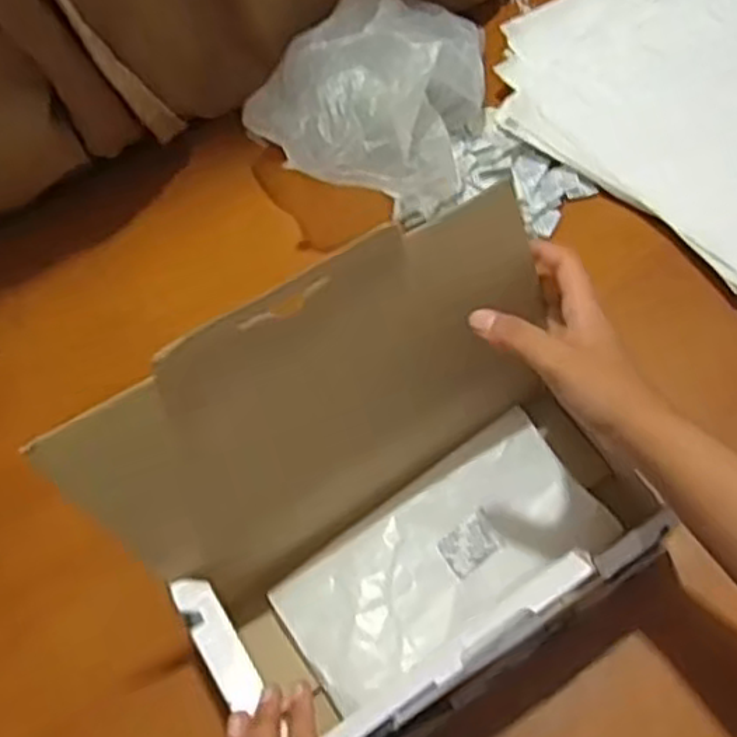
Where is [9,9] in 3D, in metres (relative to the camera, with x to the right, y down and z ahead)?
(-0.237, -0.246, 0.630)

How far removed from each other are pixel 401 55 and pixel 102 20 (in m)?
0.222

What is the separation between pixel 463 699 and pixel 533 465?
0.165 m

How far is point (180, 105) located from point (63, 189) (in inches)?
5.06

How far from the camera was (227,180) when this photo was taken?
81.7 centimetres

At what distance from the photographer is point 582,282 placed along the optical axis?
1.581ft

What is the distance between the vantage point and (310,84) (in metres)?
0.703

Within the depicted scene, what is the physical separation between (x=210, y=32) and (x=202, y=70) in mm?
48

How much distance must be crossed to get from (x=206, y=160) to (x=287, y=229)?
11.4 cm

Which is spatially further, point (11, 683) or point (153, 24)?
point (153, 24)

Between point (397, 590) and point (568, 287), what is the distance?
243 millimetres

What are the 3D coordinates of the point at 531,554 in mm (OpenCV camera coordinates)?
(115, 127, 600)

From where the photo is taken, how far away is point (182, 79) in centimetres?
80.2

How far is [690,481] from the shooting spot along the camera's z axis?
425 mm

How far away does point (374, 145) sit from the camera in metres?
0.684

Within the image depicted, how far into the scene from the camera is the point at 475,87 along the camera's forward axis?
74.5cm

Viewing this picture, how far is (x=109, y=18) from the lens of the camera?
2.262 ft

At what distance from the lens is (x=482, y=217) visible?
471 mm

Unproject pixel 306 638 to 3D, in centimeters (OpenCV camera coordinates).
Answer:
(-3.5, 17.3, 59.7)
